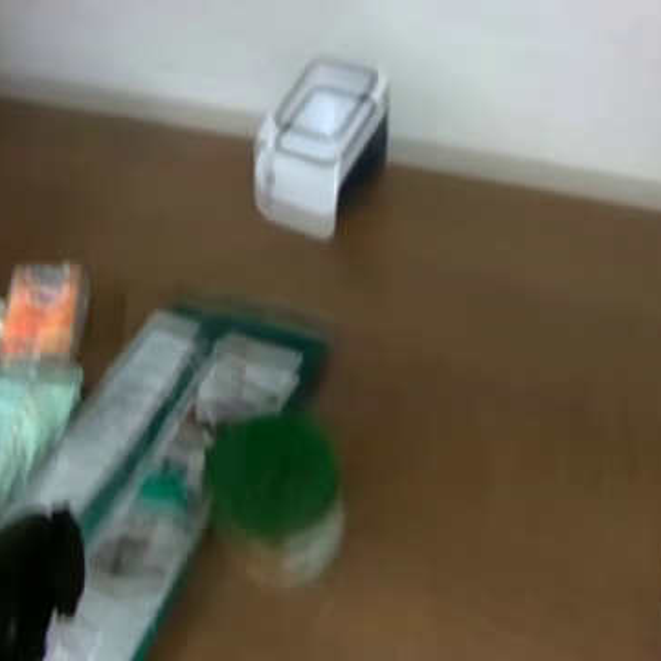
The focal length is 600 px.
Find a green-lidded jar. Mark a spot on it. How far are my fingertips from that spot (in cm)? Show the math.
Where the fingertips would meet: pixel (356, 547), depth ≈ 9.5 cm
Green-lidded jar: pixel (272, 470), depth ≈ 29.2 cm
Forward = object depth - fingertip depth = 29.2 - 9.5 = 19.7 cm
Right of the fingertips ≈ -4.2 cm
Down from the fingertips ≈ 3.5 cm
Straight-line distance = √(forward² + right² + down²) = √(19.7² + (-4.2)² + 3.5²) = 20.4 cm
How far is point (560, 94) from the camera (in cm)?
52.5
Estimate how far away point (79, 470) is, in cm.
37.4
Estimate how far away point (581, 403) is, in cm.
41.7
